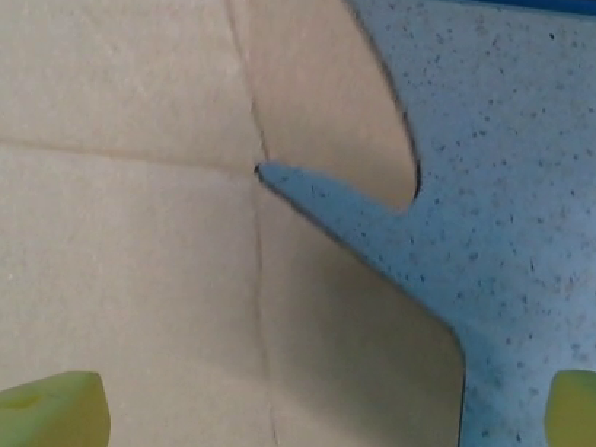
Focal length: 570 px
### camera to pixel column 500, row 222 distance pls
9.9 inches

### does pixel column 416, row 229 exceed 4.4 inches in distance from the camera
yep

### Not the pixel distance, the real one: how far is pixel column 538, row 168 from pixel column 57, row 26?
8.1 inches

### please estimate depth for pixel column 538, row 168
9.9 inches

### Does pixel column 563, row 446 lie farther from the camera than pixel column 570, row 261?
nope

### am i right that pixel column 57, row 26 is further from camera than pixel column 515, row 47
nope

